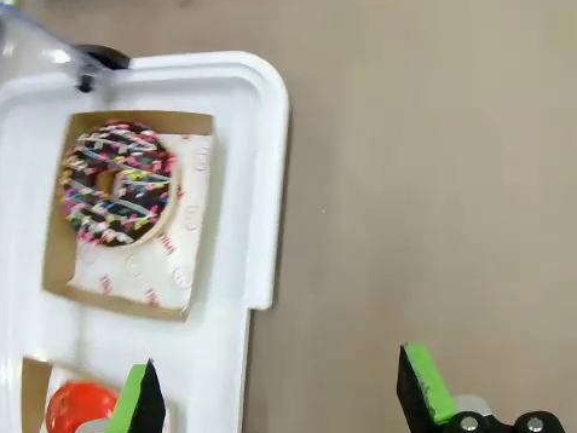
**Question:** At what distance from the camera does the surface at (162,293) appear? A rough figure will do. Reply in plain English.
**Answer:** The surface at (162,293) sits 309 mm from the camera.

**Question:** For this image, determine the depth of the surface at (12,369). A rough figure will do. Reply in plain English.
**Answer:** The surface at (12,369) sits 337 mm from the camera.

**Question:** Camera distance of the surface at (382,123)? A rough figure will do. Reply in plain English.
**Answer:** The distance between the lens and the surface at (382,123) is 307 mm.

